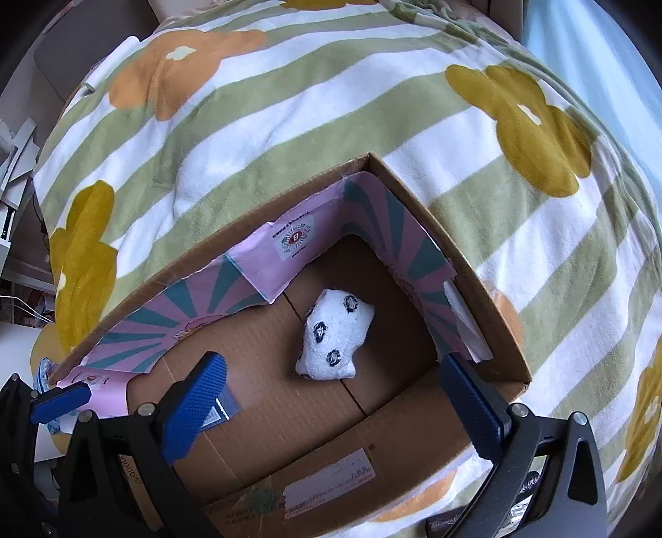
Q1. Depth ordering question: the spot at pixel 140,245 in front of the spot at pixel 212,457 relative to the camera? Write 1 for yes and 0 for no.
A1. 0

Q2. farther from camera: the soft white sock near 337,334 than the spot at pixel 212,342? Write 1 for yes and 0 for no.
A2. 0

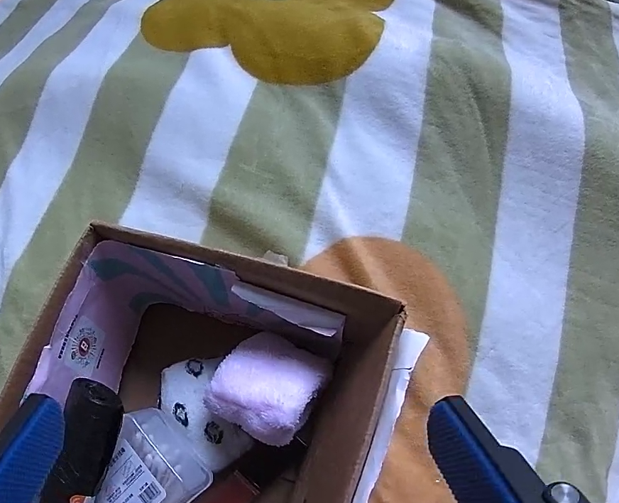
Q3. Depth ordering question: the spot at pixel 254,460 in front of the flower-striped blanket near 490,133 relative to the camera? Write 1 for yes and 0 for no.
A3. 1

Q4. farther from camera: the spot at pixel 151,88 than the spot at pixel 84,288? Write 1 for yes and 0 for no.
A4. 1

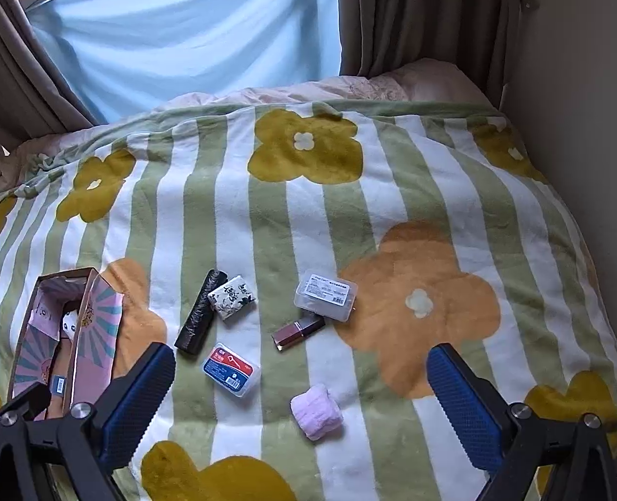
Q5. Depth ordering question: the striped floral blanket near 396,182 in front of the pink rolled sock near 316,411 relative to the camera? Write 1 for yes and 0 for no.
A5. 0

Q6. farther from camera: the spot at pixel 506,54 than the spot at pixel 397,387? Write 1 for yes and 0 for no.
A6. 1

